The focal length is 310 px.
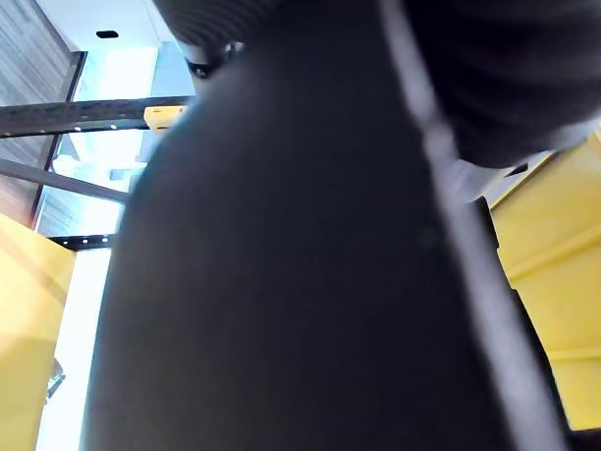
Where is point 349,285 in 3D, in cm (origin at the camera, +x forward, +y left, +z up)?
(4.3, -0.7, -0.9)

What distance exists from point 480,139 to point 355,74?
1.45 inches

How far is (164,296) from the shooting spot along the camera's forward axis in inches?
2.02

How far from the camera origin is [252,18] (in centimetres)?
7.5

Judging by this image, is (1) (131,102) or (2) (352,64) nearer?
(2) (352,64)

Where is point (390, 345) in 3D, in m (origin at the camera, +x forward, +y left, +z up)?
(0.039, -0.012, -0.016)

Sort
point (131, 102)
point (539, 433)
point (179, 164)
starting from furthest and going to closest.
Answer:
point (131, 102), point (179, 164), point (539, 433)

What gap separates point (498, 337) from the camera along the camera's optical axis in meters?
0.04

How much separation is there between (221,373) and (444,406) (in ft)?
0.10

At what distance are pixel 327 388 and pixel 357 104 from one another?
0.138 ft

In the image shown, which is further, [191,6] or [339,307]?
[191,6]

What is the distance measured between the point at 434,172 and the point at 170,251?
0.05 meters

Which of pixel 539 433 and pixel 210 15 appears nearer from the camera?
pixel 539 433

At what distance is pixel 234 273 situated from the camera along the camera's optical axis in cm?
5.2

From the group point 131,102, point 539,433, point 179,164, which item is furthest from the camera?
point 131,102

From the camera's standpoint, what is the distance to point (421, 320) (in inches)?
1.49

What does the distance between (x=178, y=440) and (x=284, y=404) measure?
17 mm

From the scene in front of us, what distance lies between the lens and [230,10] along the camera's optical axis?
0.08 m

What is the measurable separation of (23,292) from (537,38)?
1.01m

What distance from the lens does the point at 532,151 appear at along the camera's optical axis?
6.1 centimetres

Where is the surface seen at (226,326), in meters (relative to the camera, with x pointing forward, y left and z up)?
(0.046, 0.011, -0.015)

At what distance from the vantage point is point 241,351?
0.04 meters

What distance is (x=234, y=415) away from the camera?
0.135ft
